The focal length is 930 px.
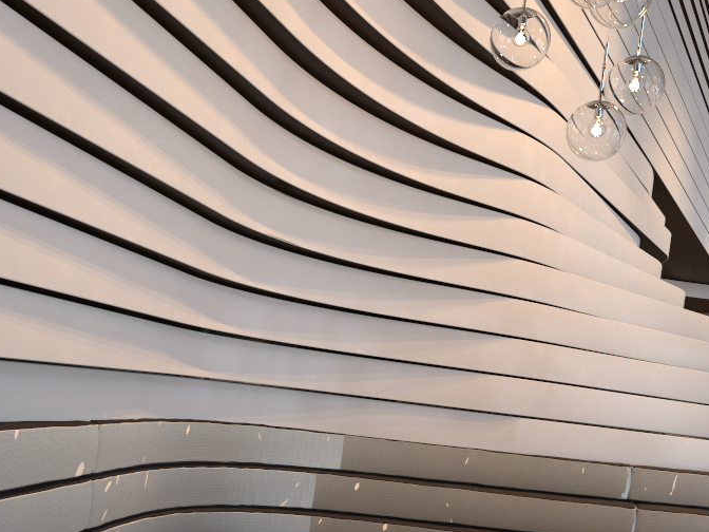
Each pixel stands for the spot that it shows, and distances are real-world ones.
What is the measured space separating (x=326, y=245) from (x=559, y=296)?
4.50ft

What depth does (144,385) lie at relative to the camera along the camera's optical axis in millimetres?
3302

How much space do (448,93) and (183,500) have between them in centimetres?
196

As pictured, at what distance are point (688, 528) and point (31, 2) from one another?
365 centimetres

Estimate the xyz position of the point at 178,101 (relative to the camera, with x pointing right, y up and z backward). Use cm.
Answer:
(-48, 44, -260)

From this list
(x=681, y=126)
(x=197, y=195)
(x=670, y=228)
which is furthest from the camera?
(x=670, y=228)

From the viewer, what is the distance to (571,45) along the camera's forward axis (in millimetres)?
4747

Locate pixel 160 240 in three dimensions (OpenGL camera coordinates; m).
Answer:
(-0.58, 0.08, -2.81)

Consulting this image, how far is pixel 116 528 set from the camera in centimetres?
307

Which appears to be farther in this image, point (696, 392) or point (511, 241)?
point (696, 392)

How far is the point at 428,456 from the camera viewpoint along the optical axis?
417 centimetres

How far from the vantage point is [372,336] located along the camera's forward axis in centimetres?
407

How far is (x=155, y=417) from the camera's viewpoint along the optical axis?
3417 millimetres

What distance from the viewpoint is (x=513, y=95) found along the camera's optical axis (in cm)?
421

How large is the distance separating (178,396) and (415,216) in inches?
48.8

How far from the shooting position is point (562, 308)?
4.62m

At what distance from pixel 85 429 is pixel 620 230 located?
3.94 metres

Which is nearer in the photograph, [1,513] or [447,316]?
[1,513]

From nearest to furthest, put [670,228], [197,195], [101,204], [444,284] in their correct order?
[101,204] → [197,195] → [444,284] → [670,228]

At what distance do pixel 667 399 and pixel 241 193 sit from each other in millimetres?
3099

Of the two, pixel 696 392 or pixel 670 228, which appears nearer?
pixel 696 392

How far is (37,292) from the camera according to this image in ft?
8.44

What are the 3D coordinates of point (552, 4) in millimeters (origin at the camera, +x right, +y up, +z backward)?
(863, 1126, -4312)
